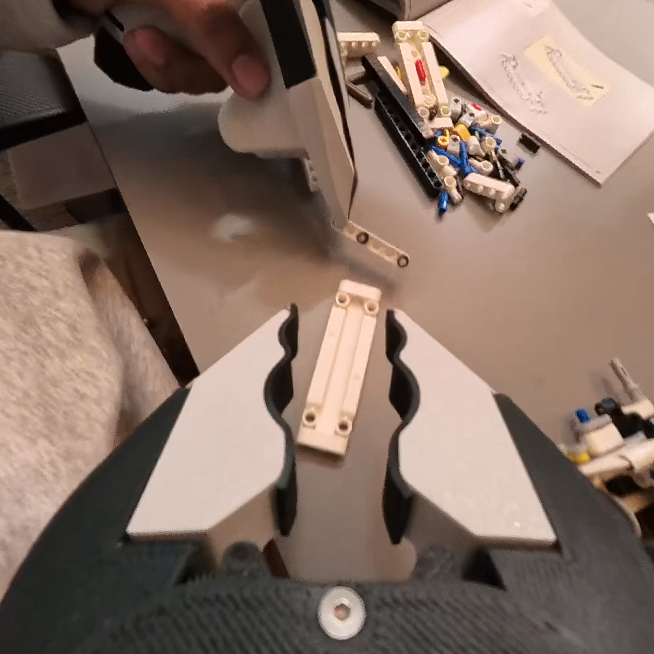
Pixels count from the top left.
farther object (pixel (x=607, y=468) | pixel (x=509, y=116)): pixel (x=509, y=116)
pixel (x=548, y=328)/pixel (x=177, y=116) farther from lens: pixel (x=177, y=116)
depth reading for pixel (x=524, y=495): 2.6 inches
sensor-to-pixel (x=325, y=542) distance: 6.5 inches
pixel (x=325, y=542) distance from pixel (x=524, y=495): 4.8 inches
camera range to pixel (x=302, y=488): 6.8 inches
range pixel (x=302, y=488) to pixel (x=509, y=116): 11.3 inches
